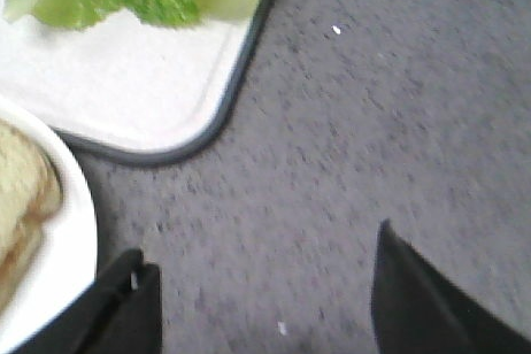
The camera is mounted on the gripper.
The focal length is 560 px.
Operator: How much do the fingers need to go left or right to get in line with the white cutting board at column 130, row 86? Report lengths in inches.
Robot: 2.8 in to the left
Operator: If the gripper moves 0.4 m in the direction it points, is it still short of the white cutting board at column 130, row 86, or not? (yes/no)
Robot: no
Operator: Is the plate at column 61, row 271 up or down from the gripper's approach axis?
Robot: down
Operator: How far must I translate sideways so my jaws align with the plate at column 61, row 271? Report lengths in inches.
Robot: 3.4 in to the left
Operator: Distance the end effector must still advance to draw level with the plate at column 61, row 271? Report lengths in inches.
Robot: 4.3 in
